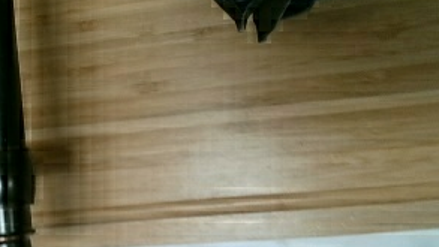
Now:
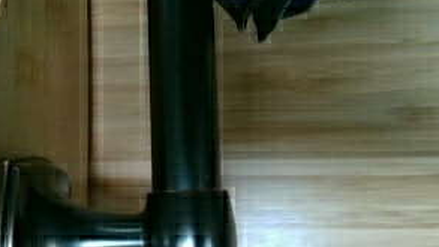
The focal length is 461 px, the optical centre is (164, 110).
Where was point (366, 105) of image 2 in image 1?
[115, 84]
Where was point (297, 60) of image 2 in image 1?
[71, 54]
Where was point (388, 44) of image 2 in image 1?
[130, 38]
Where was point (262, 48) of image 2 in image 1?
[48, 47]
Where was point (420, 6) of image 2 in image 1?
[150, 9]
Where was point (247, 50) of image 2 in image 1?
[38, 48]
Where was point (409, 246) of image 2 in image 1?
[141, 178]
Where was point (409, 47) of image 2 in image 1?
[143, 40]
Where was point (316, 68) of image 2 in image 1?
[83, 59]
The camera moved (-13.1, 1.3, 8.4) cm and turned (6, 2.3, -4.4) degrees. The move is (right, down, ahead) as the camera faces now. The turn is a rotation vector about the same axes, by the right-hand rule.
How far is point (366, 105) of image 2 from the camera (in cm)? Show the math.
In image 1: (115, 84)
Lens distortion: small
Corrected for the turn = (115, 84) rotated by (-6, -2.3, 4.4) degrees = (97, 128)
Shift in x = 97 - 366 = -269 px
Pixels from centre = 97 - 164 = -67 px
Depth = (focal length * move right - pixels from centre * move ahead) / shift = (461 * (-13.1) - (-67) * 8.4) / (-269) = (-6039.1 - (-562.8)) / (-269) = -5476.3 / (-269) = 20.4 cm
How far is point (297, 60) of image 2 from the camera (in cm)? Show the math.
In image 1: (71, 54)
Lens distortion: small
Corrected for the turn = (71, 54) rotated by (-6, -2.3, 4.4) degrees = (55, 95)
Shift in x = 55 - 297 = -242 px
Pixels from centre = 55 - 164 = -109 px
Depth = (focal length * move right - pixels from centre * move ahead) / shift = (461 * (-13.1) - (-109) * 8.4) / (-242) = (-6039.1 - (-915.6)) / (-242) = -5123.5 / (-242) = 21.2 cm
